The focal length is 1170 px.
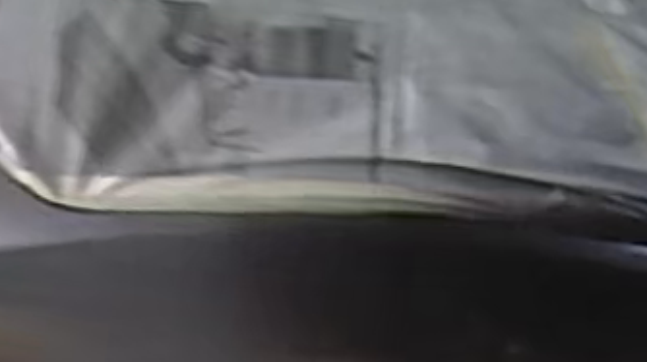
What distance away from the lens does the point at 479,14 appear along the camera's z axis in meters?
0.828

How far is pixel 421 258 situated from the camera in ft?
3.354

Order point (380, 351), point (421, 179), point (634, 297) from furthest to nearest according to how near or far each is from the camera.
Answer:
point (380, 351)
point (634, 297)
point (421, 179)

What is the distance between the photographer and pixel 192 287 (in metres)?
1.051

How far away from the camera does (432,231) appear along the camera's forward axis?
1.016 meters

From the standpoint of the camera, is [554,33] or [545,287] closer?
[554,33]

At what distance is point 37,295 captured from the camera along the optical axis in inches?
40.59

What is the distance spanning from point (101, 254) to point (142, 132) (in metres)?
0.251

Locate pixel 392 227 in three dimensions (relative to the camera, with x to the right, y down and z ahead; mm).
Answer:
(60, 41, 1022)

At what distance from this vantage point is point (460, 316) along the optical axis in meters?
1.017

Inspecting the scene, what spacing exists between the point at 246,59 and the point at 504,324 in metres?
0.347

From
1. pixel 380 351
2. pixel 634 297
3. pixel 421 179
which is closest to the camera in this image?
pixel 421 179

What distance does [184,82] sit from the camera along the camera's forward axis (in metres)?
0.817

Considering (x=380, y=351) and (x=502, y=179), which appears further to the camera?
(x=380, y=351)

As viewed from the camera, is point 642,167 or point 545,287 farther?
point 545,287

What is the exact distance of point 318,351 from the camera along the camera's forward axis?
1.057 meters

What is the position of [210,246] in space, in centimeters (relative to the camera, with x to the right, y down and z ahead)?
(-10.1, 5.9, 104.4)

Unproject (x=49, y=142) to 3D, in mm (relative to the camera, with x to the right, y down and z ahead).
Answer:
(-187, -27, 805)

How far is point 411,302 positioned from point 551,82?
0.295 m

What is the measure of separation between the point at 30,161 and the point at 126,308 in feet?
0.930

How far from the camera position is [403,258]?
3.371 feet

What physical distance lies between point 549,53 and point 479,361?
1.043 feet
